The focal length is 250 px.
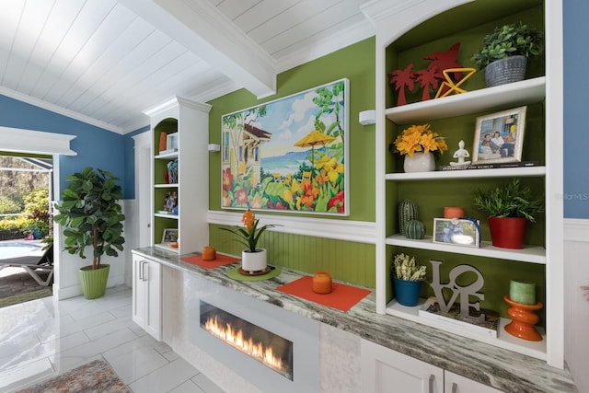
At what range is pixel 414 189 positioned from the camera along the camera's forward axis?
1.42 m

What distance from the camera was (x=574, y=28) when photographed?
1132mm

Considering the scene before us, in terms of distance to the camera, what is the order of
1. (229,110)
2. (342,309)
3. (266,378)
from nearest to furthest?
(342,309) < (266,378) < (229,110)

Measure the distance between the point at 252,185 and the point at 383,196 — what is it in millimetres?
1246

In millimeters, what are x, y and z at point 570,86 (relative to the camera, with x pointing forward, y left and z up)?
(1141, -1244, 499)

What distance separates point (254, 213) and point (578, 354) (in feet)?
6.64

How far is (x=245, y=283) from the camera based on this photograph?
5.49 feet

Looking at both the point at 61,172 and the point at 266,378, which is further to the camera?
the point at 61,172

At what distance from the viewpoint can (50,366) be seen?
2248mm

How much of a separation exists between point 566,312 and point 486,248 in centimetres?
55

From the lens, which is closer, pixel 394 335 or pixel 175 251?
pixel 394 335

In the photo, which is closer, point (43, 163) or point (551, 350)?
point (551, 350)

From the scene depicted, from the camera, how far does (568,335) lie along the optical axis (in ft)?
3.74

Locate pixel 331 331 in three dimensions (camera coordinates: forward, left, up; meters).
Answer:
(1.40, -0.21, -0.75)

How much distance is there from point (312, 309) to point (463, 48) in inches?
60.6

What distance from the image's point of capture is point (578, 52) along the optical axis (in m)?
1.13

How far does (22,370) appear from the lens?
86.4 inches

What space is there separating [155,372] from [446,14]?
319 cm

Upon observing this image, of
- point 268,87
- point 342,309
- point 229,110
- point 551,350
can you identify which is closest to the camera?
point 551,350

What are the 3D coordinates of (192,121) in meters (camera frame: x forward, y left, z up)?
(2.51, 1.01, 0.75)

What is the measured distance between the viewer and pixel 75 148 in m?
3.73

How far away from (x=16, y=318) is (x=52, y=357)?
1280 millimetres

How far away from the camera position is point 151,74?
2.42 metres
